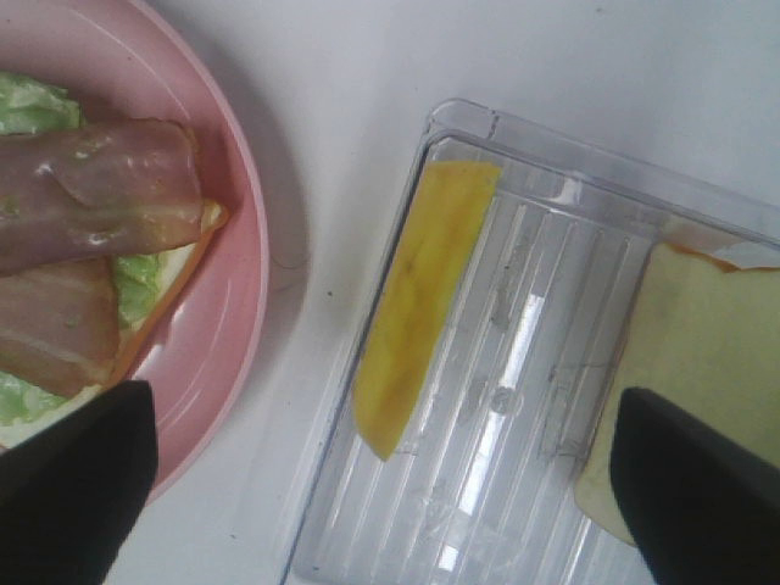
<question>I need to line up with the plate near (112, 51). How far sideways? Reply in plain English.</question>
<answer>Best guess: 9.5 centimetres to the left.</answer>
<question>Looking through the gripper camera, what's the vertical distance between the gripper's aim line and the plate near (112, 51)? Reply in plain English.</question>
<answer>Estimate: 6.7 centimetres up.</answer>
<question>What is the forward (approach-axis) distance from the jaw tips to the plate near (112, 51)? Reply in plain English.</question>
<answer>That'd be 13.1 centimetres.</answer>
